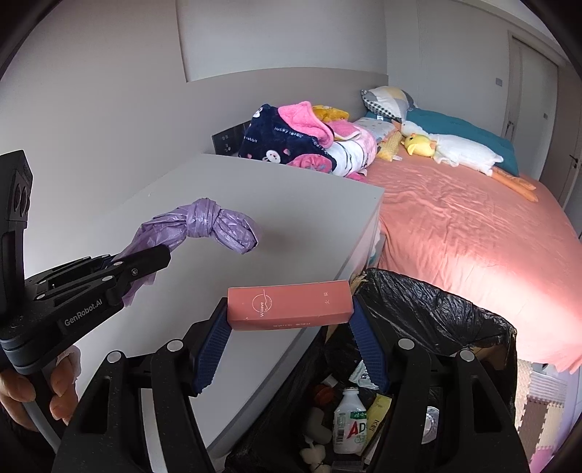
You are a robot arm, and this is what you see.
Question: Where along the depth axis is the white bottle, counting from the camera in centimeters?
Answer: 31.1 centimeters

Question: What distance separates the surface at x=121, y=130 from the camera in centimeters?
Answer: 33.4 centimeters

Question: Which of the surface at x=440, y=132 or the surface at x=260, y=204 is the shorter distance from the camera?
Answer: the surface at x=260, y=204

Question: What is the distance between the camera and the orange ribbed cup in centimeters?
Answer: not visible

